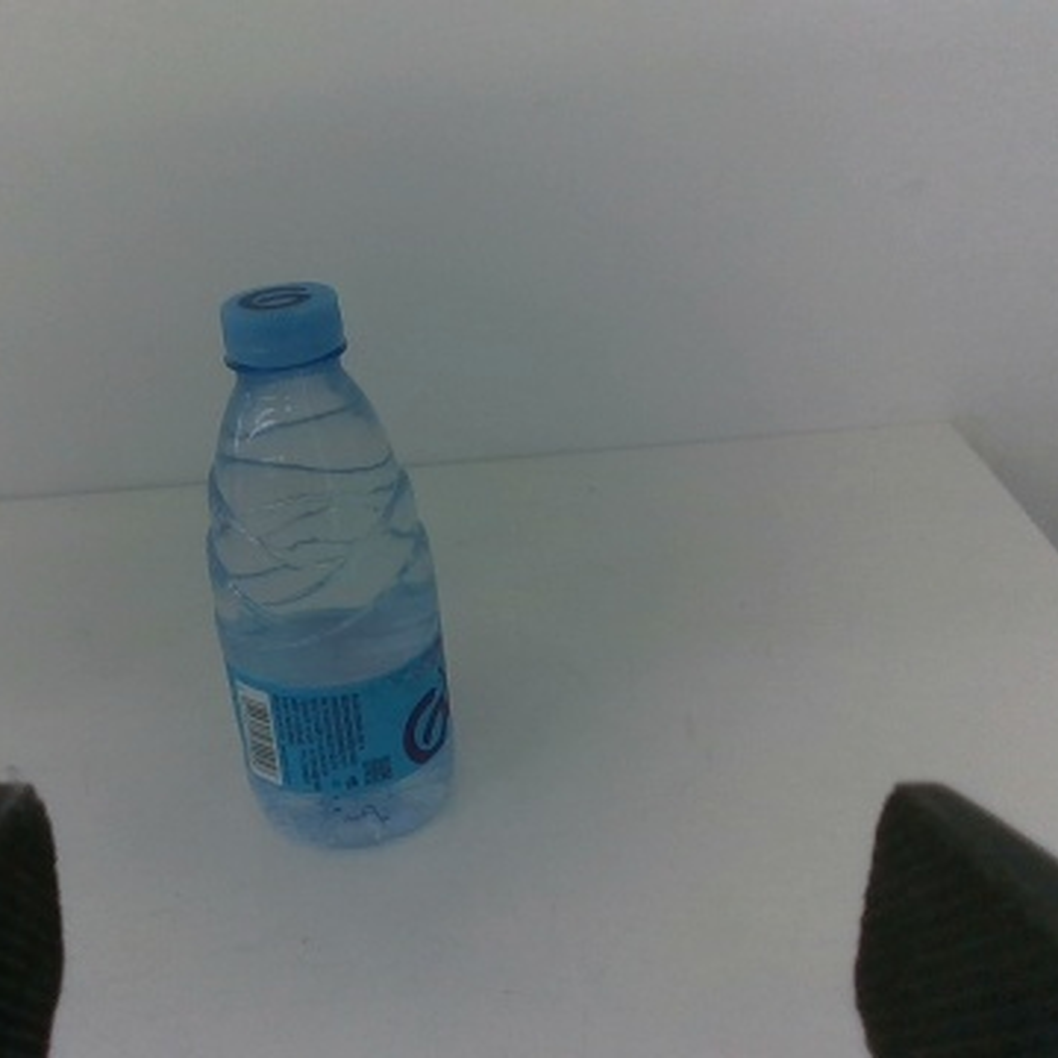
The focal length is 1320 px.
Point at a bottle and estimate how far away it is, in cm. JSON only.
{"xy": [321, 571], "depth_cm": 35.4}
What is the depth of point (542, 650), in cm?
48.5
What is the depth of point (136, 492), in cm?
66.3
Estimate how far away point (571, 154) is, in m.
0.582
